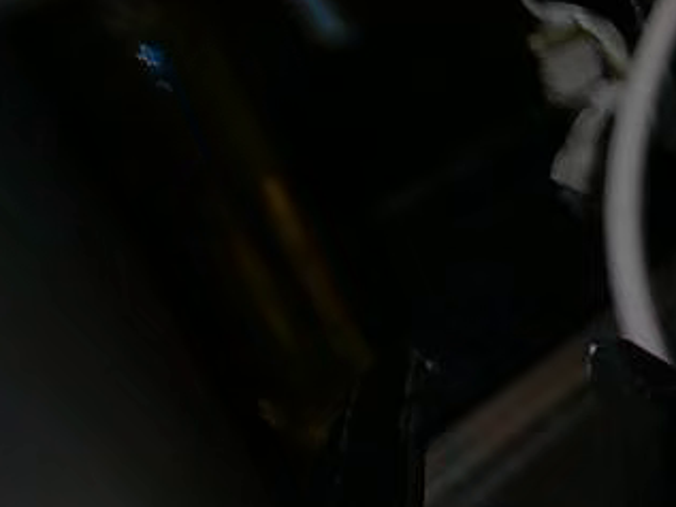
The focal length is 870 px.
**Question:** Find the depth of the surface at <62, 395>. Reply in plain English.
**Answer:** Measured from the camera, the surface at <62, 395> is 11.0 inches away.

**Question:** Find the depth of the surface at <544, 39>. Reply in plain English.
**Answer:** Measured from the camera, the surface at <544, 39> is 16.6 inches away.

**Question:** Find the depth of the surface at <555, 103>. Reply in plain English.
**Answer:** Measured from the camera, the surface at <555, 103> is 17.3 inches away.

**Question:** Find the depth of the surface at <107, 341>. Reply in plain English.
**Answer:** Measured from the camera, the surface at <107, 341> is 11.5 inches away.

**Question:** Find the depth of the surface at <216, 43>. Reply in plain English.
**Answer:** Measured from the camera, the surface at <216, 43> is 13.3 inches away.

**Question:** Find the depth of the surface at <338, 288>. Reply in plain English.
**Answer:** Measured from the camera, the surface at <338, 288> is 15.6 inches away.

